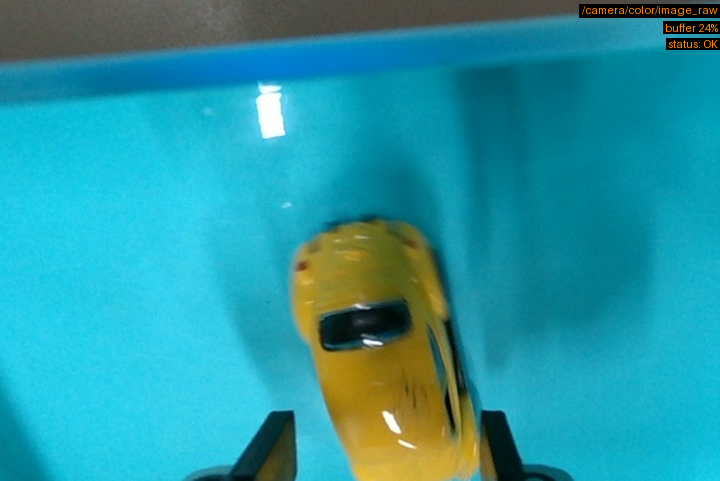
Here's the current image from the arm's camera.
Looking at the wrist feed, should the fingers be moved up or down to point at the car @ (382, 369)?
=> Up.
